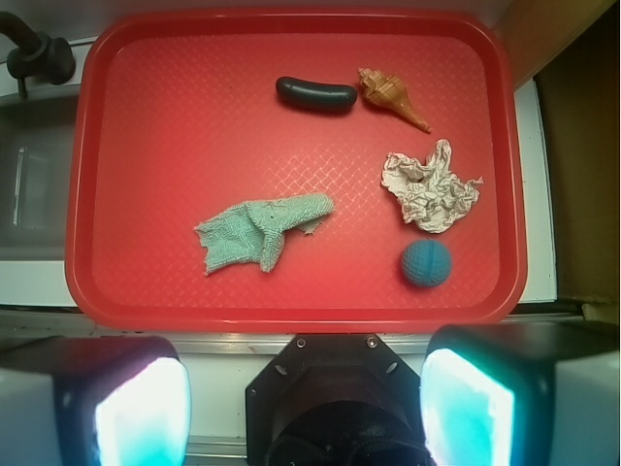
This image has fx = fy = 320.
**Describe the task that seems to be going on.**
A gripper seems to be positioned over a tray of loose items, perhaps to pick one up or sort them.

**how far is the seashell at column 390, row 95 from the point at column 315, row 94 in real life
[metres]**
0.064 metres.

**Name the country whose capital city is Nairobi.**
Kenya

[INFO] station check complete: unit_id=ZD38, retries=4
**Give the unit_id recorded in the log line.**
ZD38

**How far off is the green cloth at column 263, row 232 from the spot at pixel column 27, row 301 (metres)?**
0.242 metres.

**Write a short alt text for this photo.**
A tray holding a handful of small assorted objects, seen from above between two glowing gripper fingers.

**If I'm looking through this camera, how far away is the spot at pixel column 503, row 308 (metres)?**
0.262 metres.

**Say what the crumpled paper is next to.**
The crumpled paper is on the tray, next to the blue ball and near the seashell.

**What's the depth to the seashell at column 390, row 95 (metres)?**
0.268 metres.

